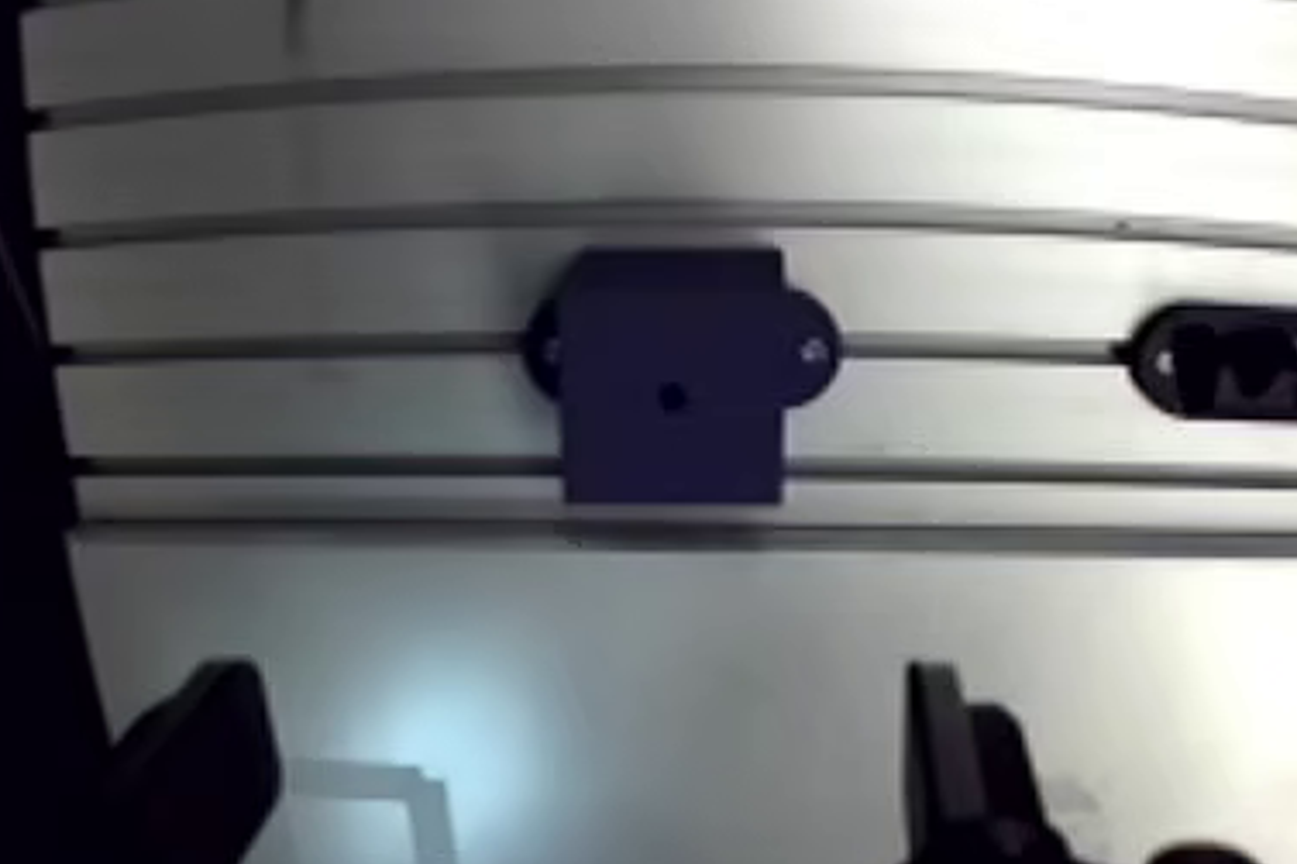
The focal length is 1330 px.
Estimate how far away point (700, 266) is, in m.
0.45
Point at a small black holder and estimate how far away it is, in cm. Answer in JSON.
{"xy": [679, 345], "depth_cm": 42.2}
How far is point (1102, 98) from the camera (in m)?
0.47
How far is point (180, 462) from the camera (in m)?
0.51
